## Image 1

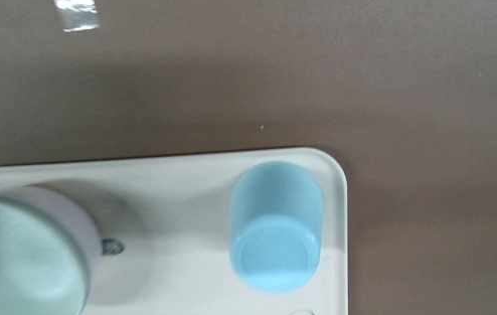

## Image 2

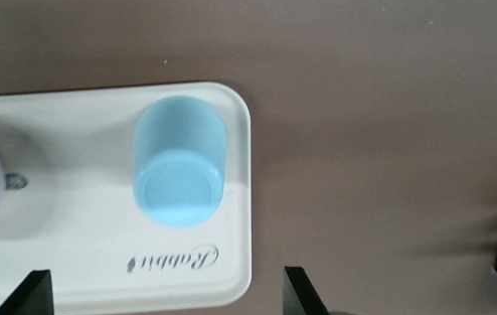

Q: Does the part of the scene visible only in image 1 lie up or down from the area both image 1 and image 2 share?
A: Up.
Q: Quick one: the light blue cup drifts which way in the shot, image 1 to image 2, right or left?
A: Left.
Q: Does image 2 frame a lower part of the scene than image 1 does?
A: Yes.
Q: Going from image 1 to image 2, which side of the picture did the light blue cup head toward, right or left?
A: Left.
